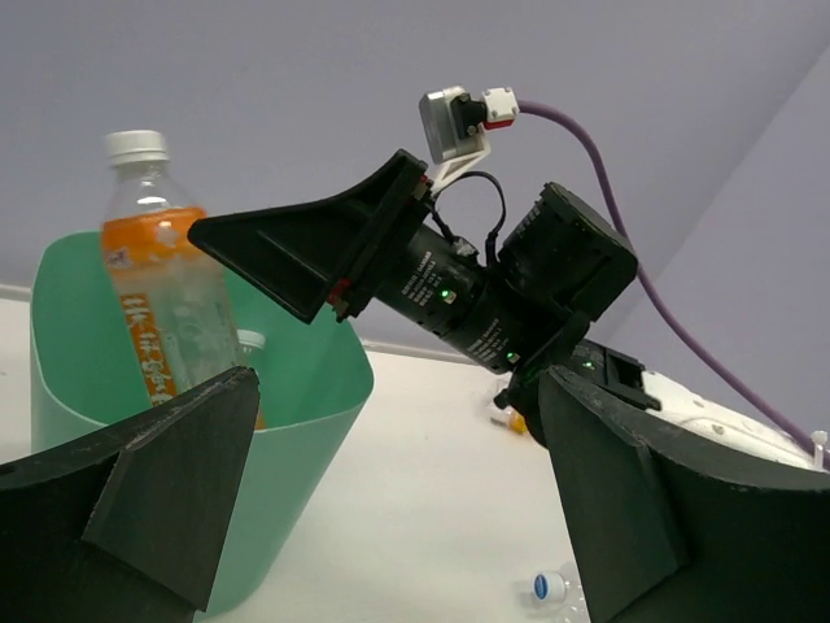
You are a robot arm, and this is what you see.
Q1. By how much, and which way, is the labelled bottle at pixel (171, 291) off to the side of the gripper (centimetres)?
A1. left by 13.0 centimetres

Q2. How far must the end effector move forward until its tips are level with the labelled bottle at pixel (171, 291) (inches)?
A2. 4.2 inches

